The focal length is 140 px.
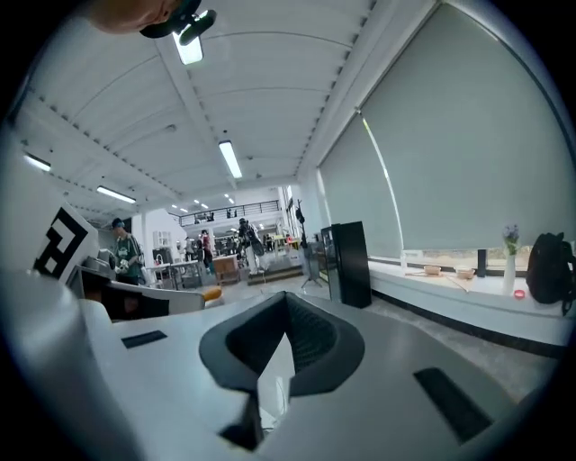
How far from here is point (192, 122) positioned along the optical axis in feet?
4.627

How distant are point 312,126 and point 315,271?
287.2 cm

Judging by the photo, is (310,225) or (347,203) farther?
(310,225)

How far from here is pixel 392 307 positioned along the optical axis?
3.824ft

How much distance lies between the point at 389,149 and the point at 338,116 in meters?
0.993

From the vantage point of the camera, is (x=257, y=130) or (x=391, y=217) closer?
(x=391, y=217)

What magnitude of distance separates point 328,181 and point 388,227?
1.664 meters

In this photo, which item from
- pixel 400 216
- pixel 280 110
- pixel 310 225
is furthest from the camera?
pixel 310 225

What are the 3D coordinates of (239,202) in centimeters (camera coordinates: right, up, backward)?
(-182.7, 95.5, -495.7)

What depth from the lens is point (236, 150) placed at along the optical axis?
235.9 cm

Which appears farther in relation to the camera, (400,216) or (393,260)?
(393,260)

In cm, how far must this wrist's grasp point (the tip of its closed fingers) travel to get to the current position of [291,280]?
313.8

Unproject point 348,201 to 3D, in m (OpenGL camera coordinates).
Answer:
(1.045, 0.445, -2.188)

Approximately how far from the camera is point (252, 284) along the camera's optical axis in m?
3.077

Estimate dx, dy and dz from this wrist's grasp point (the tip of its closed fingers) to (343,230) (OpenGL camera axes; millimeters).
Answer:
(613, 12, -1308)

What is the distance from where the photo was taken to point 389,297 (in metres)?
1.290

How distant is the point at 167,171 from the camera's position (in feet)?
7.270

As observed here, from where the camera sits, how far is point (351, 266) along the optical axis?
1.386 metres

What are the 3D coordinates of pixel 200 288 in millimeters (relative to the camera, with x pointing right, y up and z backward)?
(-2347, -1649, -3085)

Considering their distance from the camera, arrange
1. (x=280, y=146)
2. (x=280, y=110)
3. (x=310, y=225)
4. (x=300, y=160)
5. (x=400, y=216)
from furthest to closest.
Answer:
(x=310, y=225) > (x=300, y=160) > (x=280, y=146) > (x=280, y=110) > (x=400, y=216)

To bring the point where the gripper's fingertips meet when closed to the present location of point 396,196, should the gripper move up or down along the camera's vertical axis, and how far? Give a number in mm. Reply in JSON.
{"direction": "up", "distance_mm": 395}

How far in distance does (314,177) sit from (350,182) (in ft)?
3.809

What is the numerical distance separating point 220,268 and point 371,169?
3.814m

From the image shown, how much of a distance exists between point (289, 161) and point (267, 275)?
292.9cm

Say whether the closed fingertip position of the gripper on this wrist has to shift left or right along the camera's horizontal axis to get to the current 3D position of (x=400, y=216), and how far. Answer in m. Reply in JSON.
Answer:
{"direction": "right", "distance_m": 1.269}

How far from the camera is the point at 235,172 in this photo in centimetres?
258.8

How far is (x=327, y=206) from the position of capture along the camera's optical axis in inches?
118.18
